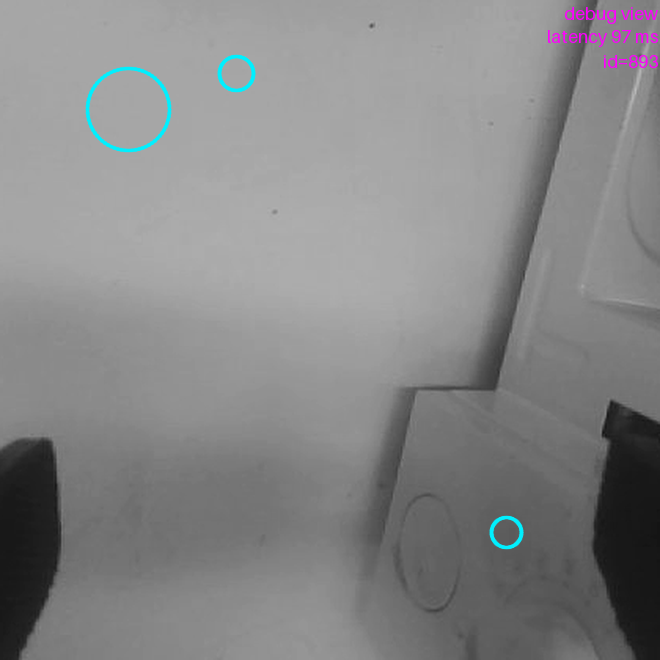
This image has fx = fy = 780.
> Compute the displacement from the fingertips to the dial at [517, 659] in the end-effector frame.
right: 0.049 metres, down: 0.087 metres, forward: 0.052 metres
